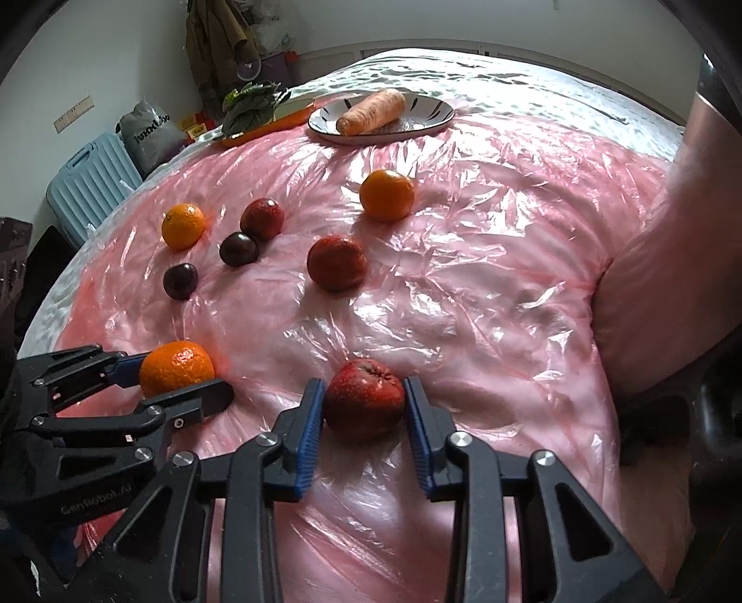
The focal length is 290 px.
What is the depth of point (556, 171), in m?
0.186
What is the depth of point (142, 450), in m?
0.070
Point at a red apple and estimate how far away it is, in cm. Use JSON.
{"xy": [364, 404], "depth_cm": 10.0}
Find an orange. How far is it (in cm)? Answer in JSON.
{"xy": [176, 367], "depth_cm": 11.9}
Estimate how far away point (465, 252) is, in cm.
15.4
